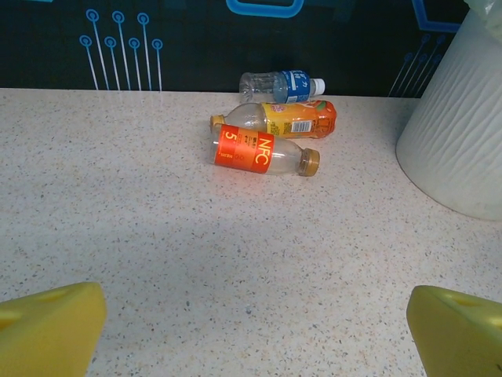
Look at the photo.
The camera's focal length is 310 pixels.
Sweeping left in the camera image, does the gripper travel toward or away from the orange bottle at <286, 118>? away from
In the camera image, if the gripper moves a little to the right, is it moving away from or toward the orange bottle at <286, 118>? toward
